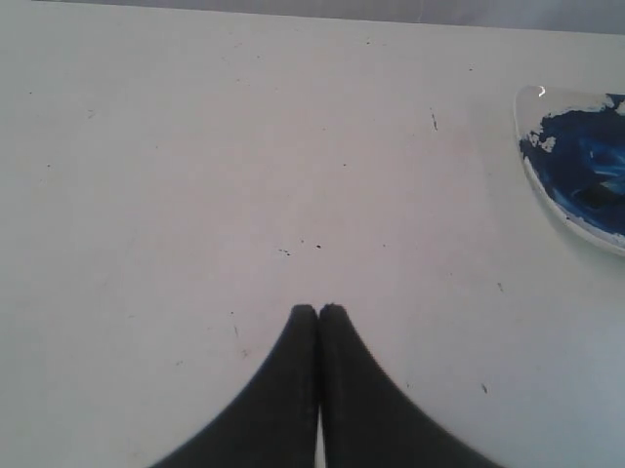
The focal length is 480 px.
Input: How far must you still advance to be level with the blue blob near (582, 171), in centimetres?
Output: Around 27.3 cm.
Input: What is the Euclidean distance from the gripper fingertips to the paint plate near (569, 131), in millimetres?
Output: Around 398 mm.
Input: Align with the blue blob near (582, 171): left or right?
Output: Right.
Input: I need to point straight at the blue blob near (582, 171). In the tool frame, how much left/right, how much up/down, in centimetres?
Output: 21.5 cm to the right / 3.3 cm down.
